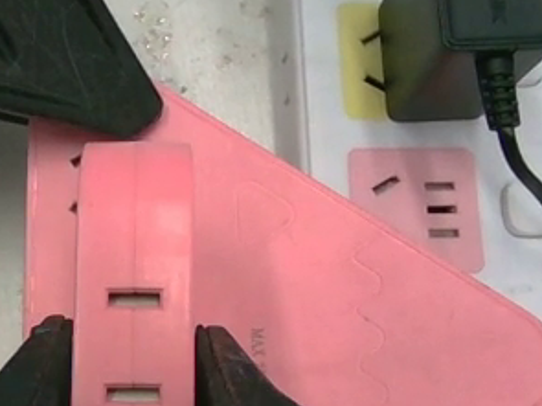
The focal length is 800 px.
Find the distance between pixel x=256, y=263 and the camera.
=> I'd estimate 171mm.
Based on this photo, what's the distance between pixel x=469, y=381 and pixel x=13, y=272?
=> ~128mm
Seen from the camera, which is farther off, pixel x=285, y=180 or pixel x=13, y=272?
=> Pixel x=13, y=272, it's more distant.
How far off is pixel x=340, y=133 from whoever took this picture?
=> Its depth is about 219mm.
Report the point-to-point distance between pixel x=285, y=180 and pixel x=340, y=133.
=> Looks like 48mm.
